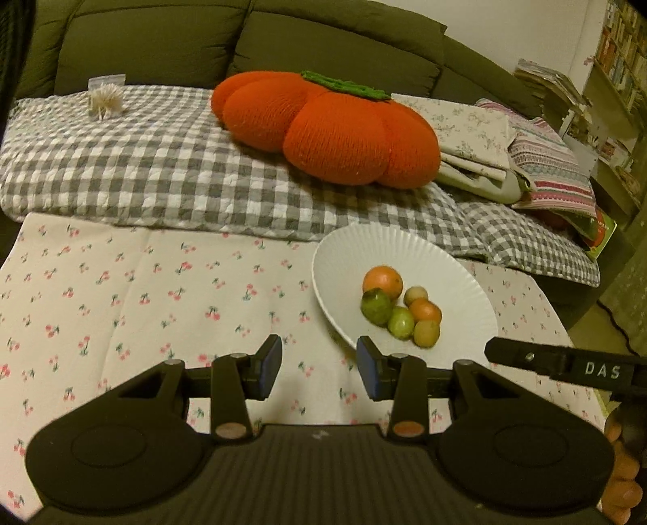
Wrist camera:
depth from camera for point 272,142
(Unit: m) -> ~0.333 m
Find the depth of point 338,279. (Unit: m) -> ~0.296 m
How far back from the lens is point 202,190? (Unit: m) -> ~0.317 m
